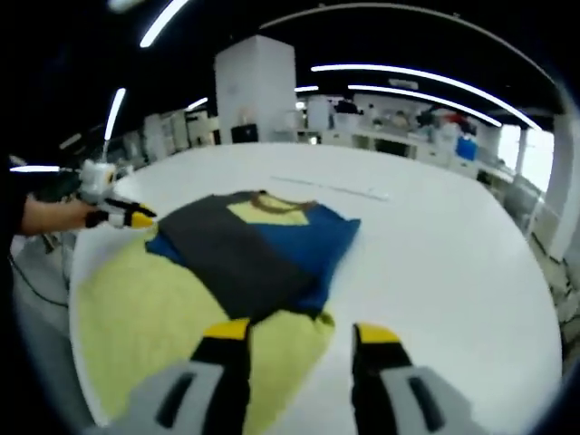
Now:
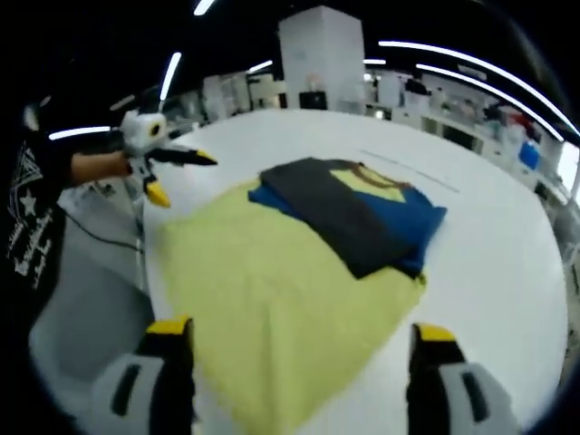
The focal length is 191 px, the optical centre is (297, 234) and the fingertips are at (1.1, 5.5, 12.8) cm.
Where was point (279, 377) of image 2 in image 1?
out of view
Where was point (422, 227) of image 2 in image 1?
[328, 249]
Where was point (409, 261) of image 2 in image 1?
[306, 298]
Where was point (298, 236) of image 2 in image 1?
[183, 287]
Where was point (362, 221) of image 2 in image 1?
[248, 259]
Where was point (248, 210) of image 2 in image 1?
[144, 262]
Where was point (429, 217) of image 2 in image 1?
[337, 235]
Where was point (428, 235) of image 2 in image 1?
[336, 256]
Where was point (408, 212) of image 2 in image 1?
[310, 235]
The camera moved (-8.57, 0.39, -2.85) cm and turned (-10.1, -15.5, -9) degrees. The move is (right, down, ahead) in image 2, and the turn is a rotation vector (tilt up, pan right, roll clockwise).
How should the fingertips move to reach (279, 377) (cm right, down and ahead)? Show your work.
In image 1: out of view, so can't triangulate
Depth ≈ 13.0 cm
Right of the camera ≈ -1.6 cm
Down from the camera ≈ 12.3 cm
Offset = (right, down, depth) − fingertips = (-1.6, 12.3, 13.0) − (1.1, 5.5, 12.8) = (-2.7, 6.8, 0.2) cm
Between the fingers? no
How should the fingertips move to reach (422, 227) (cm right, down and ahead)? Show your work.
In image 1: (328, 249)
Lens distortion: too large to triangulate
Depth ≈ 22.3 cm
Right of the camera ≈ 17.2 cm
Down from the camera ≈ -0.9 cm
Offset = (right, down, depth) − fingertips = (17.2, -0.9, 22.3) − (1.1, 5.5, 12.8) = (16.1, -6.4, 9.5) cm
Between the fingers? no
